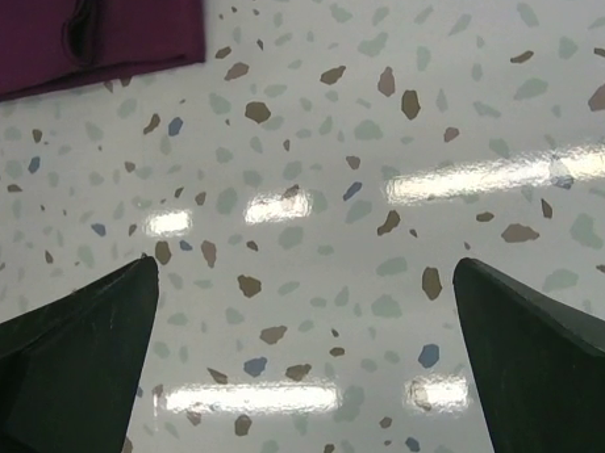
What lateral offset separates the cloth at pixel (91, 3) from the gripper's fingertips? (Unit: cm)
=> left: 17.6 centimeters
